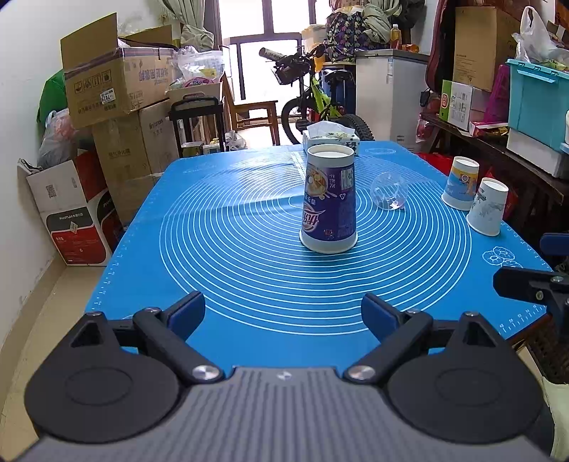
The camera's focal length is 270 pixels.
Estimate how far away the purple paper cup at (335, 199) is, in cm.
33.2
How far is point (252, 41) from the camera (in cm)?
249.8
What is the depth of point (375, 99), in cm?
157.2
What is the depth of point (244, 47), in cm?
252.9
